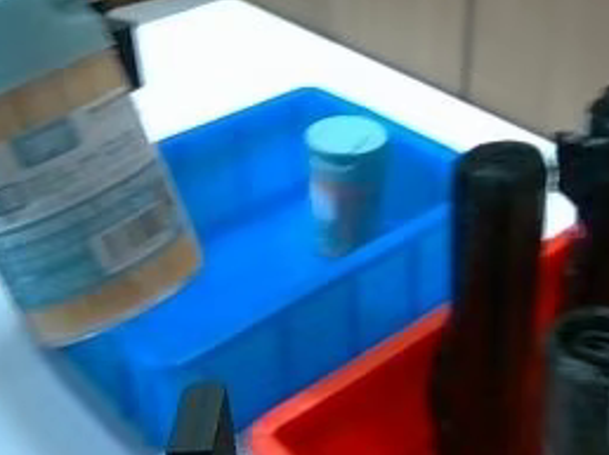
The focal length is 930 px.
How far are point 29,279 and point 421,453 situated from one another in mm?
277

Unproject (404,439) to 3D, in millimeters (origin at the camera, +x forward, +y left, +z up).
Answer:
(447, -48, -98)

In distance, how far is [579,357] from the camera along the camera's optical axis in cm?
28.2

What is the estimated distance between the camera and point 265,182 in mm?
639

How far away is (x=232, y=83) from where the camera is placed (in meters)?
0.804

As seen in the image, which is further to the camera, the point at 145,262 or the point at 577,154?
the point at 577,154

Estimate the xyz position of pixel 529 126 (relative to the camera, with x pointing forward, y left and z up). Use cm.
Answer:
(72.8, -18.1, 8.1)

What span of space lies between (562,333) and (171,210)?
130 millimetres

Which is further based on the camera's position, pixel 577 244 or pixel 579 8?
pixel 579 8

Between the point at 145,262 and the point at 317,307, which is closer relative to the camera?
the point at 145,262

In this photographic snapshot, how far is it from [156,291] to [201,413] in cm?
7.9

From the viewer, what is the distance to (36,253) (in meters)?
0.222

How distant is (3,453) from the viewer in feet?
1.549

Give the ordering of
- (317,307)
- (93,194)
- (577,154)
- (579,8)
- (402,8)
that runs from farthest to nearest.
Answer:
(402,8), (579,8), (317,307), (577,154), (93,194)

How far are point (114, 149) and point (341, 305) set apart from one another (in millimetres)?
275

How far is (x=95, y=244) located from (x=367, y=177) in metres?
0.340

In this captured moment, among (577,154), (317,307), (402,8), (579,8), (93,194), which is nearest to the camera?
(93,194)

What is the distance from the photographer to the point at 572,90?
0.680 metres

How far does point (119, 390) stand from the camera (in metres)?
0.470

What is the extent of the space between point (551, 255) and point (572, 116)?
247 mm

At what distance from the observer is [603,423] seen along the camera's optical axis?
0.273m

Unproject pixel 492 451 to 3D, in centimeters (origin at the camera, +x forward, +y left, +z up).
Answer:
(43.1, -8.6, -10.1)

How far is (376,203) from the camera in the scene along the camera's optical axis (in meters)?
0.568
